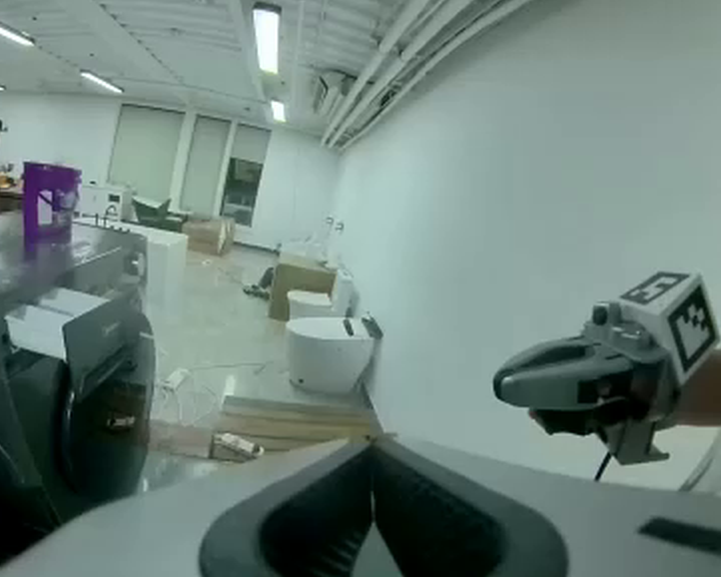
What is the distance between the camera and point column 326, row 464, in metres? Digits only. 0.085
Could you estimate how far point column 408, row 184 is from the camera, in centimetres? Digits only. 230.0
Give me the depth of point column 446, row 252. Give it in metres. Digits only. 1.662
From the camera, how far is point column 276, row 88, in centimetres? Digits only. 377.1
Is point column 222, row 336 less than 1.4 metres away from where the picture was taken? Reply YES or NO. NO
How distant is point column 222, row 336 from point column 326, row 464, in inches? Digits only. 116.8
